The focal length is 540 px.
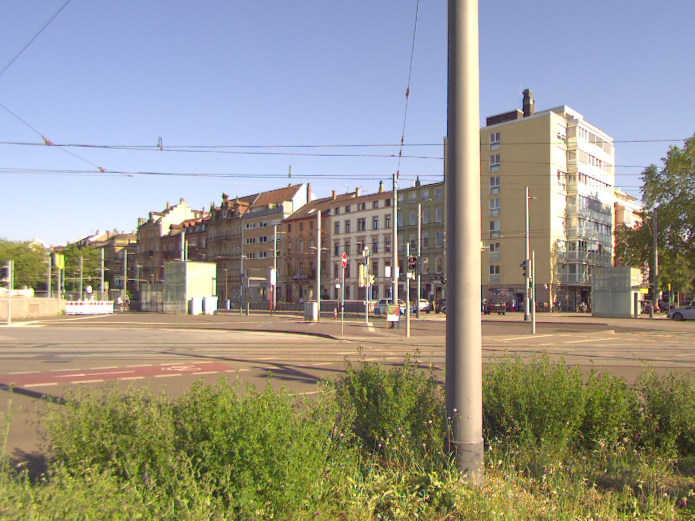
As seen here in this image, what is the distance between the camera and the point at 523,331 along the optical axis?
2172 cm

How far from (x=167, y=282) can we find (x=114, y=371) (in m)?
37.3

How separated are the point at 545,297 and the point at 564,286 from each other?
16.2 feet

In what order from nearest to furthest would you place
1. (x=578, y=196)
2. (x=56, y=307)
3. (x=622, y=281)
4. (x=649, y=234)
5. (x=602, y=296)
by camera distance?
1. (x=56, y=307)
2. (x=622, y=281)
3. (x=602, y=296)
4. (x=649, y=234)
5. (x=578, y=196)

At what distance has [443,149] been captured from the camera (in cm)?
425

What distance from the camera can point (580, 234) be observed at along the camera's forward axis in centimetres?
6497

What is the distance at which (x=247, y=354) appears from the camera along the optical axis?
13.8 m

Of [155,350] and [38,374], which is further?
[155,350]

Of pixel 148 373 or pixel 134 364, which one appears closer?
pixel 148 373

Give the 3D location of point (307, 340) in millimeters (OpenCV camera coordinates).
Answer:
(-1298, 2540, 17801)

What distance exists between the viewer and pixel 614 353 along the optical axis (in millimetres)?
13670

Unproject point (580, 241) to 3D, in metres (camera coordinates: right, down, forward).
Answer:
(29.04, -2.28, 65.19)

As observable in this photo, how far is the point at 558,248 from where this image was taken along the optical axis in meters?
64.1

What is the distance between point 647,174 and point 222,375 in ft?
222

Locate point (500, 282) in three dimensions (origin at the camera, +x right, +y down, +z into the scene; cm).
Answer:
(1924, 262, 6604)

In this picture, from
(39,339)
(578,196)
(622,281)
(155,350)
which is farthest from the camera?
(578,196)

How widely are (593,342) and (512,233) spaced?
5008cm

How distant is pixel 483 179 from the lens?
6860 cm

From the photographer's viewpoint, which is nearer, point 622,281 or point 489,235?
point 622,281

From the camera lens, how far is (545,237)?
2441 inches

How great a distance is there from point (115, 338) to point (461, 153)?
57.6 ft

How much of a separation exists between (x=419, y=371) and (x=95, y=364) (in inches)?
339

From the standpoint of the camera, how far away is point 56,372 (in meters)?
10.7
